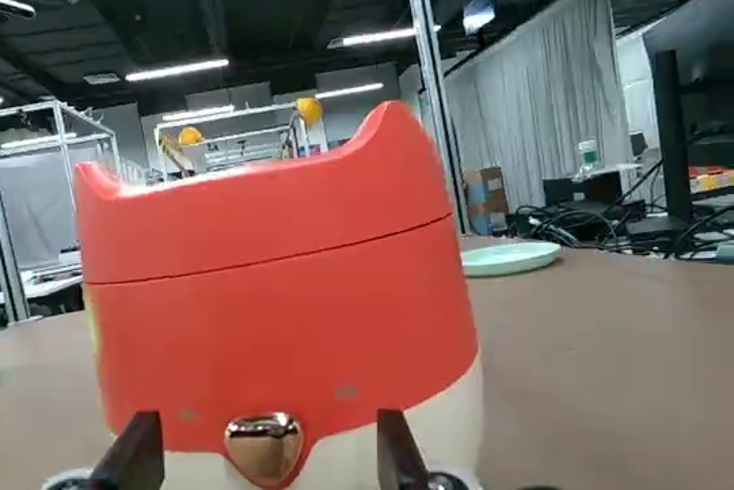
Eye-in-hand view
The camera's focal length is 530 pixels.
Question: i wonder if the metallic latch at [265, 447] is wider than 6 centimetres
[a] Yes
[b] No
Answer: b

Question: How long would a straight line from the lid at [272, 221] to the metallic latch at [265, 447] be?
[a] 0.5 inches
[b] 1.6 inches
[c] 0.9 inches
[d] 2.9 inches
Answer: d

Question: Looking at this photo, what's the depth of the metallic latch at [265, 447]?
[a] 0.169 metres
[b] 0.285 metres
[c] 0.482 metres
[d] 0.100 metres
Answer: a

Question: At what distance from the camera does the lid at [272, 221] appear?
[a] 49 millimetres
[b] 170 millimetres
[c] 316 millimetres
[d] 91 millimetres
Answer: b

